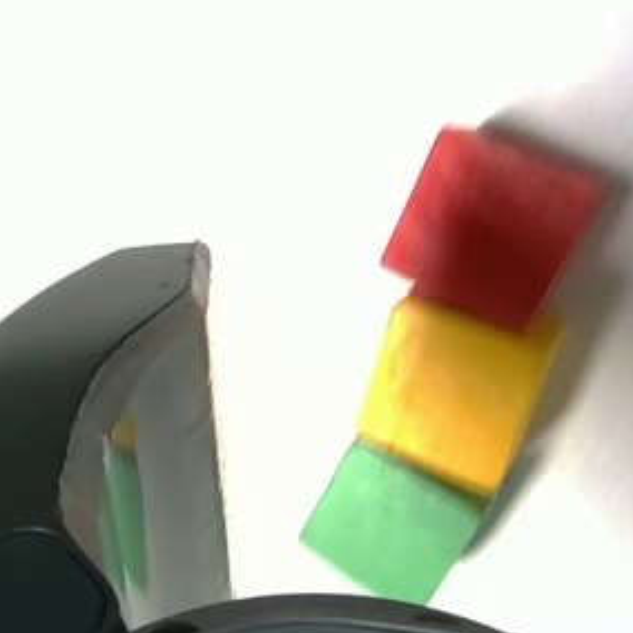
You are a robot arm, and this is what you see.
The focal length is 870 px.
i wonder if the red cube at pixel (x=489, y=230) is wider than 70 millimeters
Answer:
No.
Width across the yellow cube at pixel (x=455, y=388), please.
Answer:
Something like 40 millimeters.
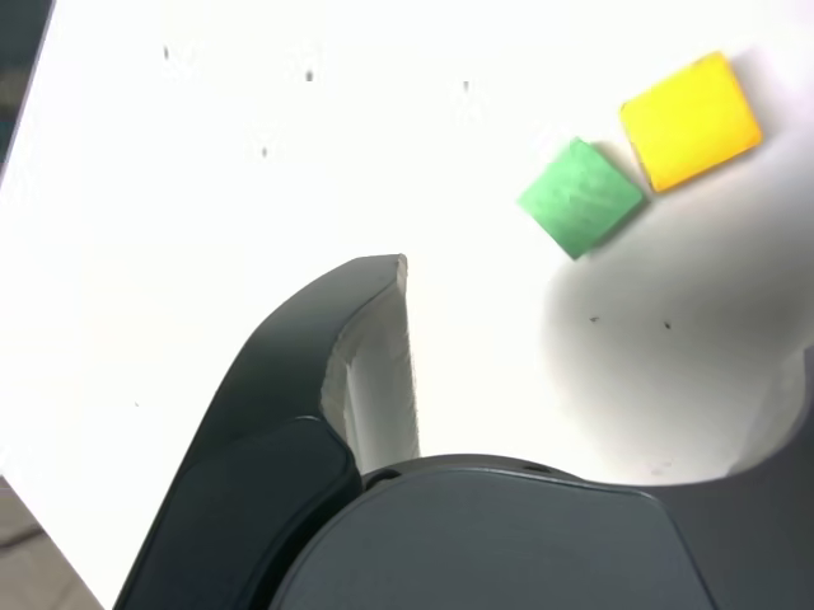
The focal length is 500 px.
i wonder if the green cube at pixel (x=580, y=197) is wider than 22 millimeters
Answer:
Yes.
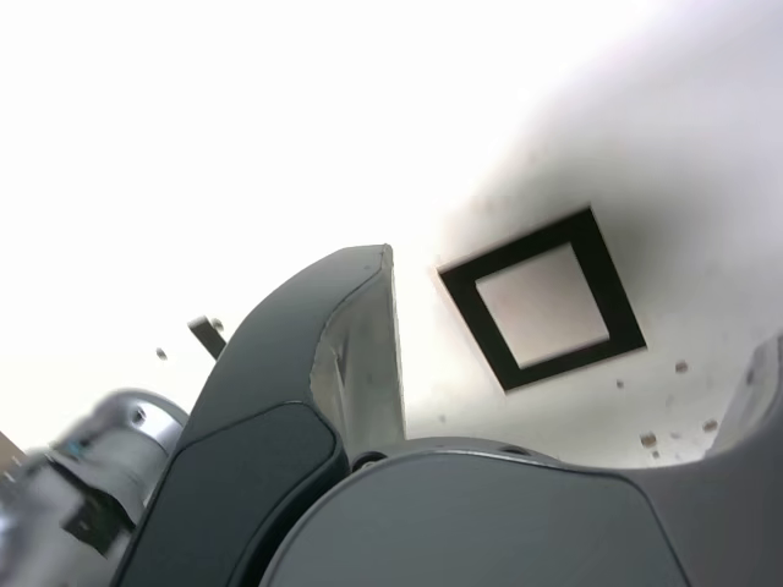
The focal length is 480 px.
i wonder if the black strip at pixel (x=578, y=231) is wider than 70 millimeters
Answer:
Yes.
